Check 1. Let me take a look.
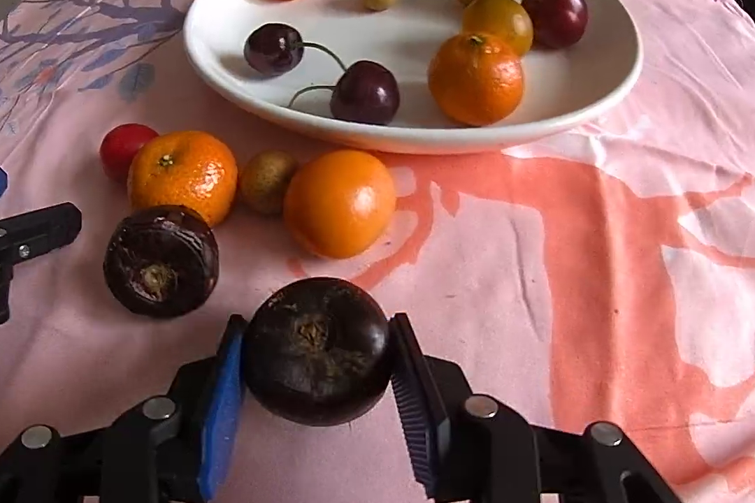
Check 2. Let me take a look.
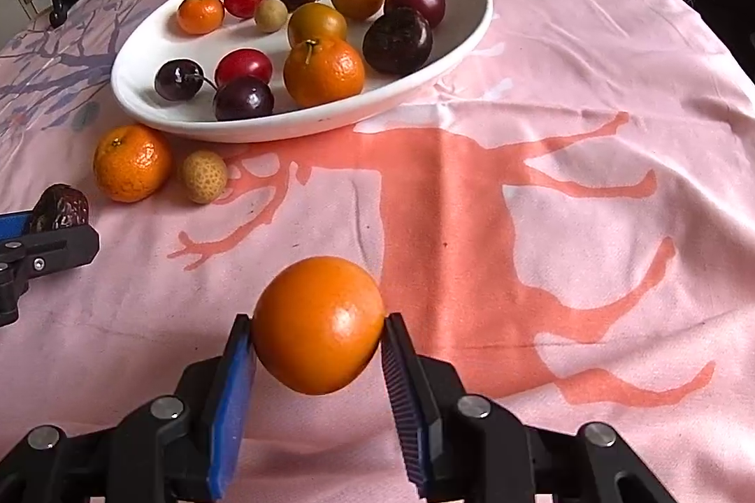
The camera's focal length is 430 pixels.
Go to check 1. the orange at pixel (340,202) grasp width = 3.9 centimeters.
